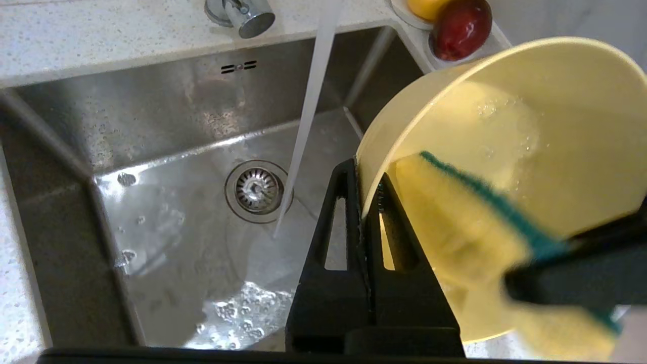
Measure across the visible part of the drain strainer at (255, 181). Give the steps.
Physical size ≈ 11.1 cm
Edges: (247, 220), (261, 160)
Apparent size = sqrt((261 - 247)^2 + (220 - 160)^2) = 62 px
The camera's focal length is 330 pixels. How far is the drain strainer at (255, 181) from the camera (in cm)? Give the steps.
Depth = focal length * physical size / apparent size = 330 * 11.1 / 62 = 59.1 cm
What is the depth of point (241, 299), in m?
0.51
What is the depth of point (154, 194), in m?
0.52
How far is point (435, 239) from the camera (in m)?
0.17
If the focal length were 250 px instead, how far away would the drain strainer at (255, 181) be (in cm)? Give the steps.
Depth = focal length * physical size / apparent size = 250 * 11.1 / 62 = 44.8 cm
